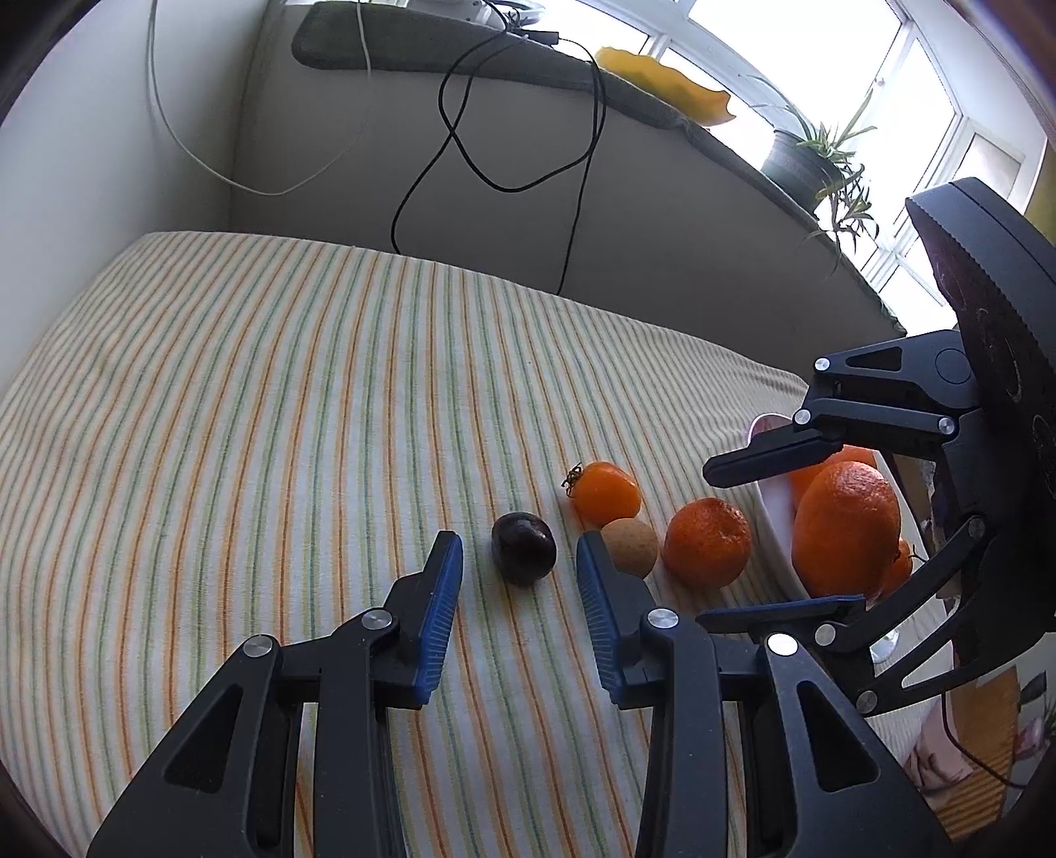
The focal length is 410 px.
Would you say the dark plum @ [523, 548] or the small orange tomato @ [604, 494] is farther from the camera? The small orange tomato
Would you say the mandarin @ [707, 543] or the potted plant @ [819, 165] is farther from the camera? The potted plant
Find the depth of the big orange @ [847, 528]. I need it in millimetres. ~124 millimetres
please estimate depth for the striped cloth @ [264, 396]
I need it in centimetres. ~13 centimetres
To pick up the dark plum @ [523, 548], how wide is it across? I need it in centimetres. ~2 centimetres
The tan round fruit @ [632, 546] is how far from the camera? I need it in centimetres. ~13 centimetres
